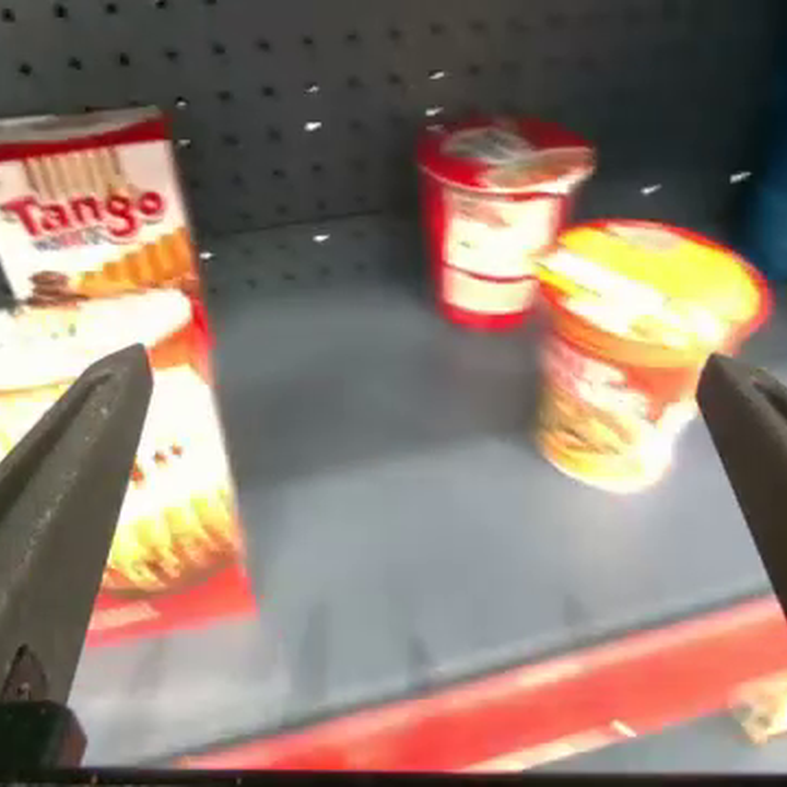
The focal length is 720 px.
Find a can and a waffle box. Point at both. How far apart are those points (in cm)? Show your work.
Can: at (506, 165), depth ≈ 43.4 cm
Waffle box: at (68, 175), depth ≈ 39.2 cm
Gap across the image ≈ 24.9 cm
Depth gap = 43.4 - 39.2 = 4.2 cm
Distance = √(gap across the image² + depth gap²) = √(24.9² + 4.2²) = 25.3 cm
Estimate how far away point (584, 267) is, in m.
0.337
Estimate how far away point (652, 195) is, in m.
0.568
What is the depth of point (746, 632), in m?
0.319
